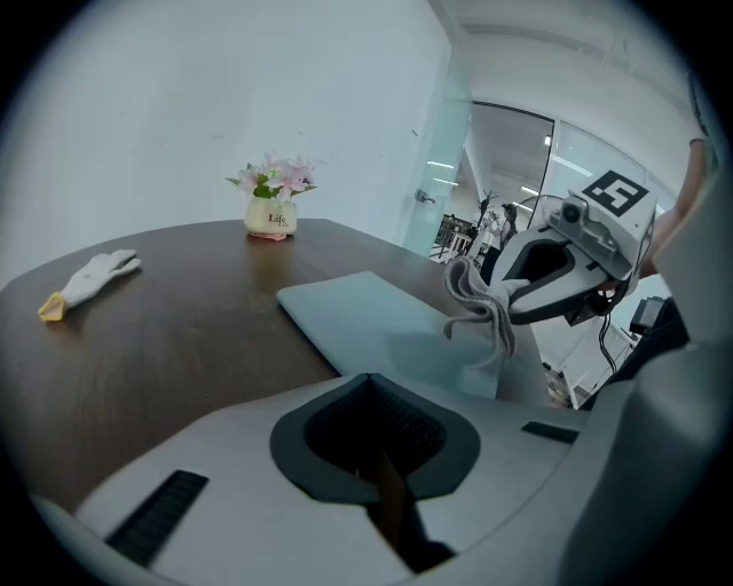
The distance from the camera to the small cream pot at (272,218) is 0.34 meters.
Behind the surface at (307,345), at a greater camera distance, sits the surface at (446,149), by 1.11 meters.
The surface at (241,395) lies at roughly 0.09 meters from the camera.
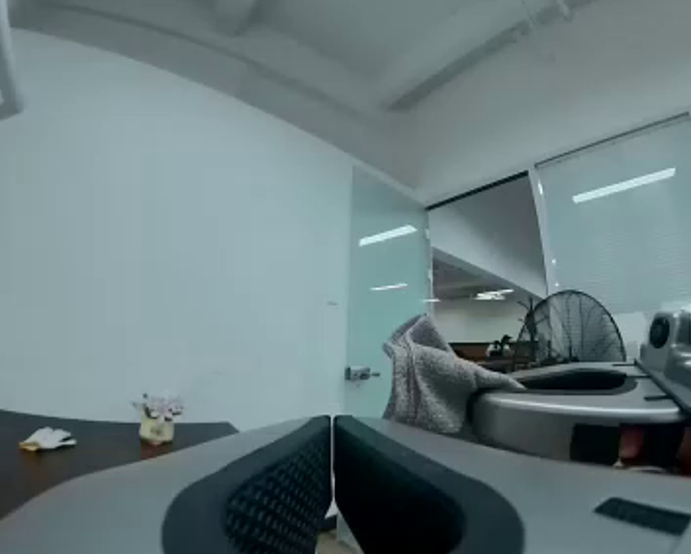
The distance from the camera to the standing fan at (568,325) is 1.46 meters.
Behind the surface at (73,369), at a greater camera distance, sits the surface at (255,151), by 0.76 meters.
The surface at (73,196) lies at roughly 1.02 meters from the camera.
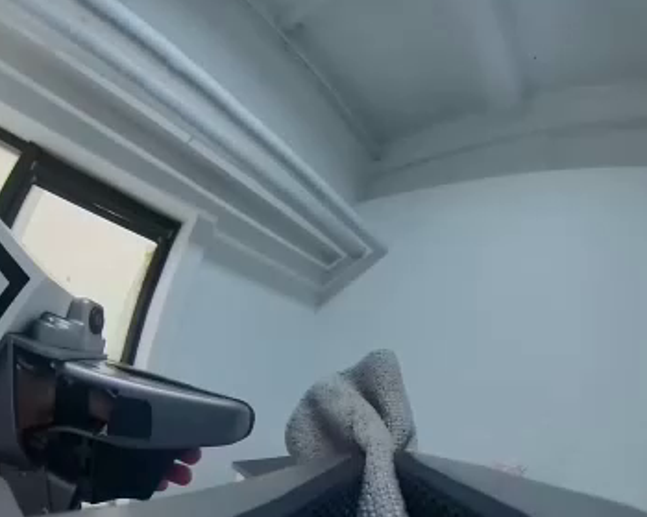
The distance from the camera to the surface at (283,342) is 1.92 meters.
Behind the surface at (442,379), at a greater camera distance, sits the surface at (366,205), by 1.11 meters.
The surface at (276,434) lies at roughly 1.68 meters from the camera.
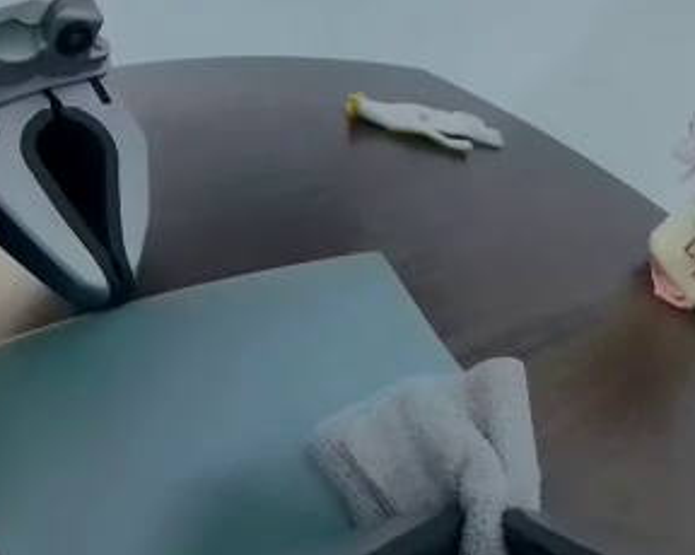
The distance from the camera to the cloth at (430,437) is 0.12 meters.
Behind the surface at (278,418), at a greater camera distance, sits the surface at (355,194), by 0.17 meters.
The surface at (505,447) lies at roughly 0.10 meters from the camera.
